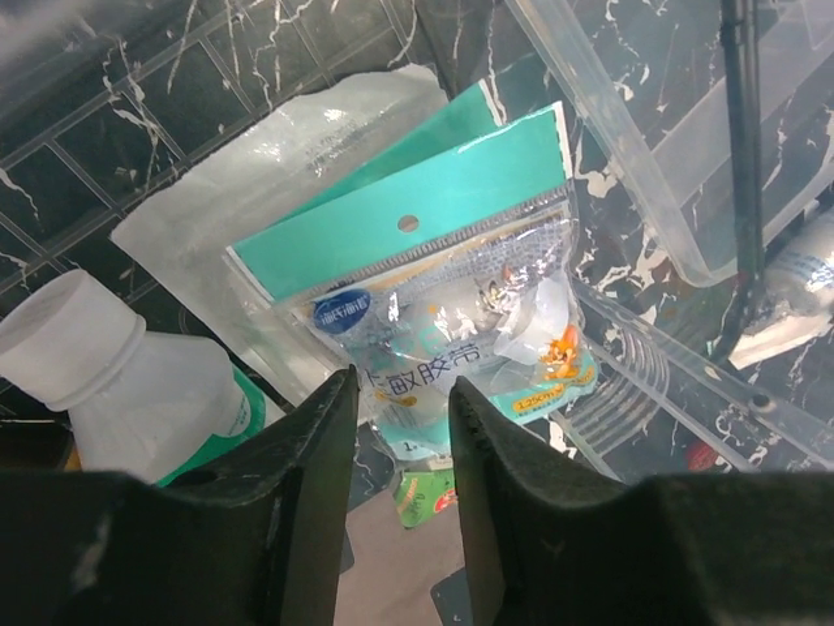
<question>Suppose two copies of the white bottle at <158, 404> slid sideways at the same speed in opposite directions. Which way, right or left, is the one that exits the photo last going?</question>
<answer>right</answer>
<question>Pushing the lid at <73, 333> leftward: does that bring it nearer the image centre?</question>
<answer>no</answer>
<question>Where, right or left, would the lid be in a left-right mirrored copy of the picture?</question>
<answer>right</answer>
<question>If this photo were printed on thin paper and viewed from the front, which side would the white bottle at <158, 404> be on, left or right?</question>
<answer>left</answer>
